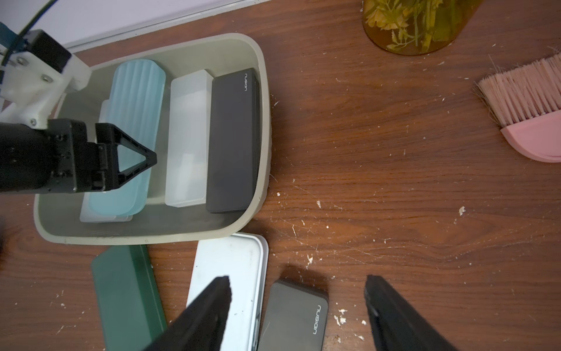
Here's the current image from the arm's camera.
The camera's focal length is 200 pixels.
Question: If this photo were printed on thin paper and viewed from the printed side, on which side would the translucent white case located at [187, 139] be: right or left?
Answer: left

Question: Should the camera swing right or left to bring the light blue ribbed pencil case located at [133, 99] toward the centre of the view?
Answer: left

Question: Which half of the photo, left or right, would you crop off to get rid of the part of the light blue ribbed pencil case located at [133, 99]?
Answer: left

